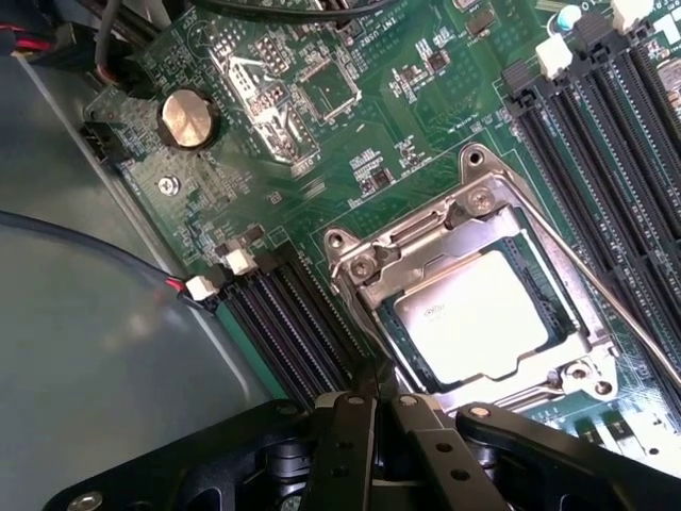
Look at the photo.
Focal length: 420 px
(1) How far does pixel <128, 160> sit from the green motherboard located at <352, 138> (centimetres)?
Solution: 9.2 centimetres
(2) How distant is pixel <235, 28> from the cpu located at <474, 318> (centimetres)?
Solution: 13.1 centimetres
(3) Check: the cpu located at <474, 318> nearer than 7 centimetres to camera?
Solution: no
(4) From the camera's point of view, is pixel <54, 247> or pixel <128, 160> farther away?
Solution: pixel <128, 160>
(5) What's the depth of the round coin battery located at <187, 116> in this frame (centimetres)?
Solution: 15.2 centimetres
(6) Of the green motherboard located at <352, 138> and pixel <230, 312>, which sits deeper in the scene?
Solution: pixel <230, 312>
